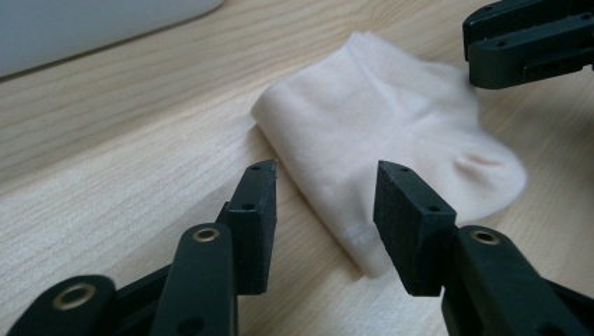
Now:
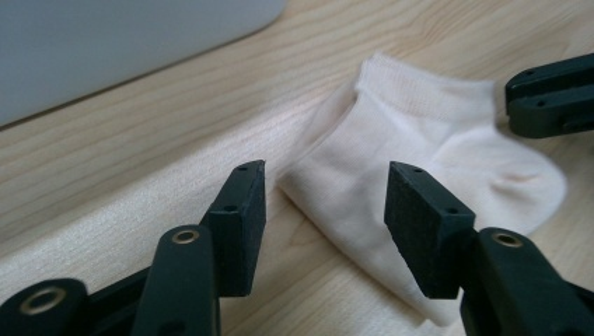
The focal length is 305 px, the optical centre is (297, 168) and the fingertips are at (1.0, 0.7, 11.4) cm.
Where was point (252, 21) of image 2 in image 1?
[198, 6]
